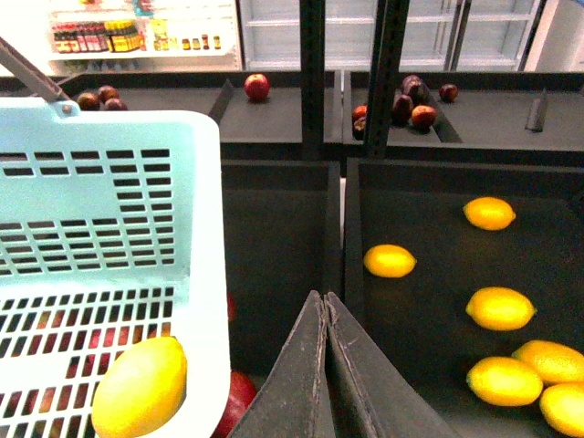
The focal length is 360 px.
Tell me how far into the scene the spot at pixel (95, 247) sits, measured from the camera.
about 0.382 m

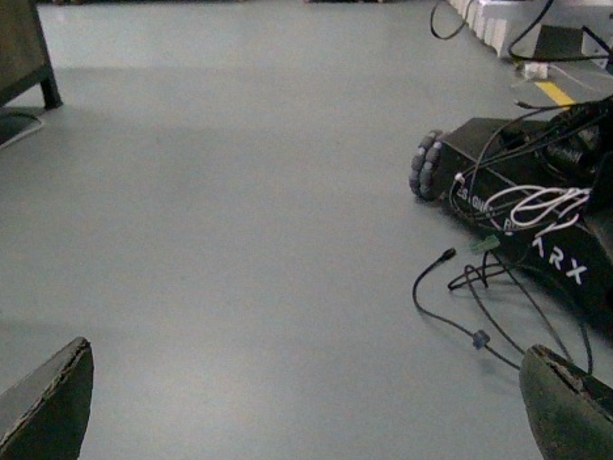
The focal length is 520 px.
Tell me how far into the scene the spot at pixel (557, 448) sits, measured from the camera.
about 0.091 m

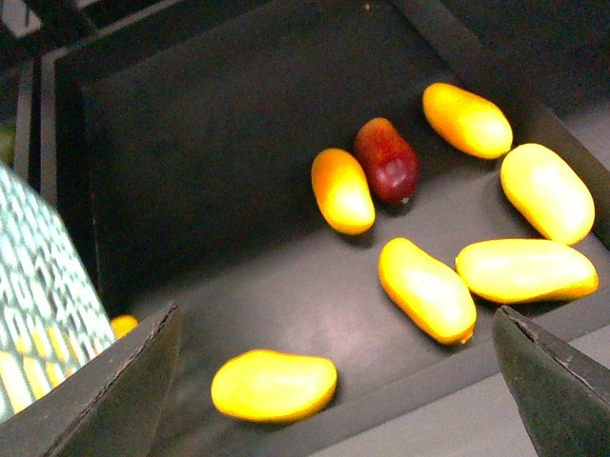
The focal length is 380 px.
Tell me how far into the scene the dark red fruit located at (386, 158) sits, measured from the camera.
about 0.431 m

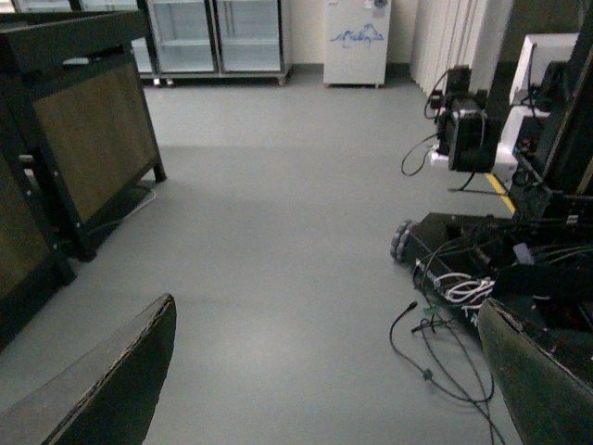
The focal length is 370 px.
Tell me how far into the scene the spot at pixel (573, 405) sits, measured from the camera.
about 0.069 m

